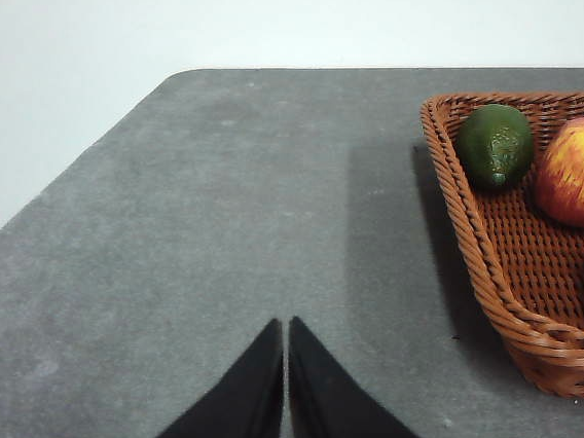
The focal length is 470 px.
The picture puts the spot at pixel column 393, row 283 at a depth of 30.3cm.
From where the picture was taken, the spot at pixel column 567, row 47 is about 65.8cm away.
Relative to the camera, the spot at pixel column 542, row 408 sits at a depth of 22.8cm.
